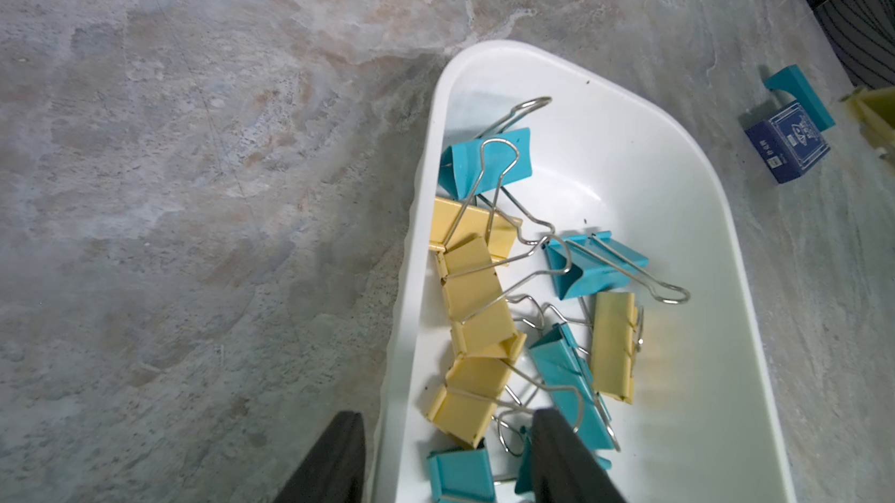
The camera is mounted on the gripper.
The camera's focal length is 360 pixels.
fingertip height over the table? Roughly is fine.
67 mm

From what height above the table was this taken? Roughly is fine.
167 mm

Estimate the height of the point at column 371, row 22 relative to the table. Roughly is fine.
0 mm

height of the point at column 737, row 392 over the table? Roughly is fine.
51 mm

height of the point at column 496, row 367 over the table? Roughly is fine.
17 mm

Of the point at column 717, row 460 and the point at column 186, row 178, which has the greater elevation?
the point at column 717, row 460

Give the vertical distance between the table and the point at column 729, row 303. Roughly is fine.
55 mm

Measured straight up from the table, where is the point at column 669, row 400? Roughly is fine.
20 mm

